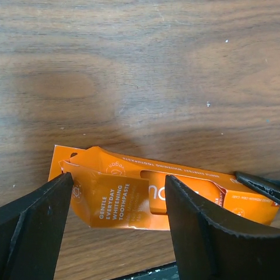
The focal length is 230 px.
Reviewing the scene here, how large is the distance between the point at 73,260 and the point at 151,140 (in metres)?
0.119

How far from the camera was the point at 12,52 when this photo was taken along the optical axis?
125 mm

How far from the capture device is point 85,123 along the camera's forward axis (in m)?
0.151

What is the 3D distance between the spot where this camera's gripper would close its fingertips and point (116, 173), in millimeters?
4

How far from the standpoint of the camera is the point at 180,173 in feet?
0.567

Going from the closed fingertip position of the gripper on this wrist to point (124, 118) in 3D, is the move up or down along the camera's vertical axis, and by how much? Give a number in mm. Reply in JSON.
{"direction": "up", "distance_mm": 40}

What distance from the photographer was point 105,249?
191 mm

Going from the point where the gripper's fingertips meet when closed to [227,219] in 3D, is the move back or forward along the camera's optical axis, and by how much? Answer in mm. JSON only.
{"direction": "back", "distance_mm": 69}

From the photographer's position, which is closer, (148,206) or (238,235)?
(238,235)

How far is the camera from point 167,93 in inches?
6.46

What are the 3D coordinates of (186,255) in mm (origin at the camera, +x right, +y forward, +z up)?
(20, 95, -49)

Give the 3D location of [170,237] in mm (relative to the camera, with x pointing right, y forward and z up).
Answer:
(28, 212, -91)

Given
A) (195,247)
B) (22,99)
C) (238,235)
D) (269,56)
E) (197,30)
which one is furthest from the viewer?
(269,56)

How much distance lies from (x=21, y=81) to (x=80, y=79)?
35mm

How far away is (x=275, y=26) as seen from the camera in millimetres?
176

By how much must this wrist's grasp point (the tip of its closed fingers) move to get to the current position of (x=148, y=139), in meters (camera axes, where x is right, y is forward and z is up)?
(0.021, 0.023, 0.026)

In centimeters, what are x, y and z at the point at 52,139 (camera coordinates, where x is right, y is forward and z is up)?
(-5.8, 14.7, 0.1)

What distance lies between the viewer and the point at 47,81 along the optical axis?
0.445 ft

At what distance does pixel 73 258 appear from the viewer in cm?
18.4

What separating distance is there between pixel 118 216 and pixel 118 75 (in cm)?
9.0

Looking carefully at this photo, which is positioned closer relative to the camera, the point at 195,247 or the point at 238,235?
the point at 238,235

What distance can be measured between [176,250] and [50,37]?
0.443 feet

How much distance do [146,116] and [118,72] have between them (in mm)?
37

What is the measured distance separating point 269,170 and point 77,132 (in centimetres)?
18.8

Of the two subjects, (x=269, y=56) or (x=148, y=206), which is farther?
(x=269, y=56)

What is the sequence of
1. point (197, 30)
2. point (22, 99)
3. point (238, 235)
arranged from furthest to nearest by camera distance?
point (197, 30) → point (22, 99) → point (238, 235)

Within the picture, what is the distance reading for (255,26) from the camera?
0.170 metres
